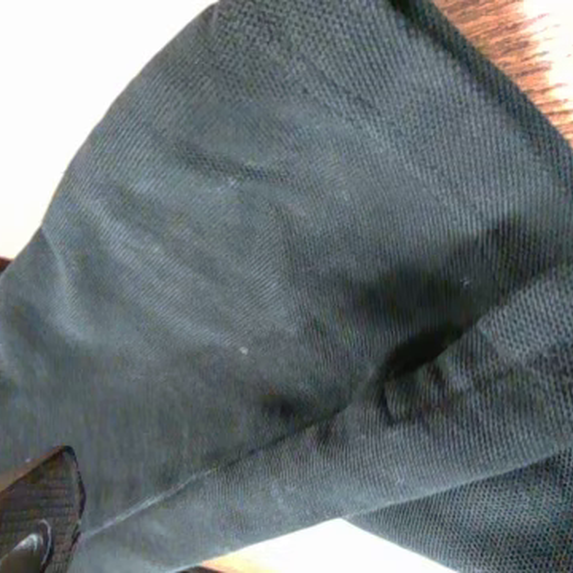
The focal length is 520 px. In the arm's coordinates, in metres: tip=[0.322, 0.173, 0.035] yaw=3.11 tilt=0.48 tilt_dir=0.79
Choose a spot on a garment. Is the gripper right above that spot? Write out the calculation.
Garment: at (330, 317)
Where the gripper would land: (361, 417)
Offset right in the picture ≈ -0.014 m
Offset up in the picture ≈ 0.003 m
Picture right, in the arm's axes = (cos(yaw), sin(yaw)) = (cos(3.11), sin(3.11)) = (-1.000, 0.032)
Picture up, in the arm's axes = (-sin(yaw), cos(yaw)) = (-0.032, -1.000)
Move = offset right * picture right + offset up * picture up = -0.014 * (-1.000, 0.032) + 0.003 * (-0.032, -1.000) = (0.014, -0.003) m
New position = tip + move = (0.322, 0.173) + (0.014, -0.003) = (0.336, 0.170) m
Length of the move = sqrt(0.014^2 + (-0.003)^2) = 0.014 m
Lined up (within 0.02 m)? 0.014 < 0.02, so yes
